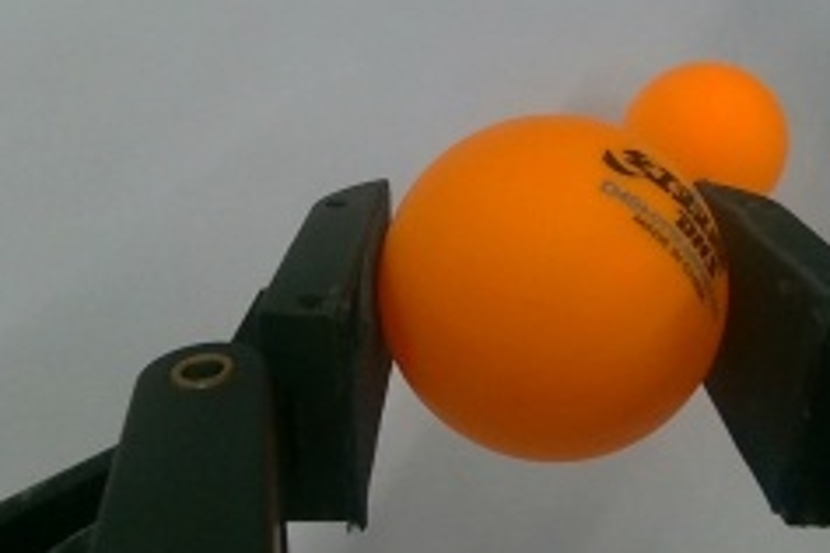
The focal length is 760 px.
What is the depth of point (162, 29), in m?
0.19
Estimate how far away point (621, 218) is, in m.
0.08
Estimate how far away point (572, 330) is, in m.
0.08
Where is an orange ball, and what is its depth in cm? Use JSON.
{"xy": [544, 288], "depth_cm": 8.0}
